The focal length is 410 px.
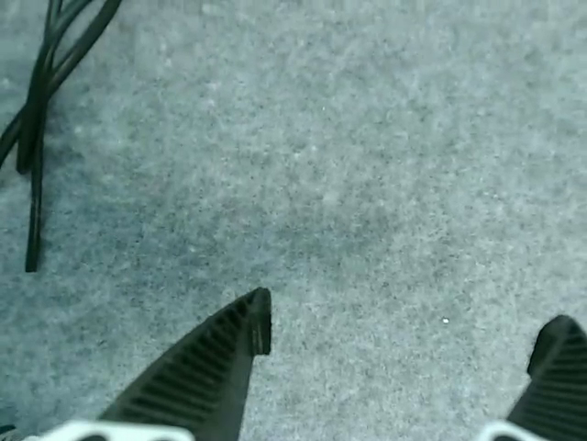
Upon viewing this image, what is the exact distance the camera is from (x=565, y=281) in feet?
0.57

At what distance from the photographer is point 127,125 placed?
0.17m

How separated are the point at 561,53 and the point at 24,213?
0.24 m

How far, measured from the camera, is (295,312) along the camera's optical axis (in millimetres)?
172

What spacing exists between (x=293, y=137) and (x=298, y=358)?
0.09 m

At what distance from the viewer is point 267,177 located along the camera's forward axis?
17.3 cm

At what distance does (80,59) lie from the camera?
0.17 m

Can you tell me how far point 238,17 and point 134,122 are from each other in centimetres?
6.3

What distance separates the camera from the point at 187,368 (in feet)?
0.29

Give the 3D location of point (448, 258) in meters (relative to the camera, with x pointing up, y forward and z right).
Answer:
(-0.015, 0.173, 0.061)

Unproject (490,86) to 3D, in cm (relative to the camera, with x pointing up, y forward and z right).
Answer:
(5.8, 17.9, 8.0)

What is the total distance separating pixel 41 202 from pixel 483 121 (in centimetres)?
18.8

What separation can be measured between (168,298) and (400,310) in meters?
0.10

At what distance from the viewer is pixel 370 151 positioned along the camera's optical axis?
17.3 centimetres

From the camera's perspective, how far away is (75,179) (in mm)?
172

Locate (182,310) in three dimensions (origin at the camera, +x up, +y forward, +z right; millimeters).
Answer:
(-36, 171, -50)

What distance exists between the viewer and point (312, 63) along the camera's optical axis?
0.582 ft

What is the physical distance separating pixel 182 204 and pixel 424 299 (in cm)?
10.9
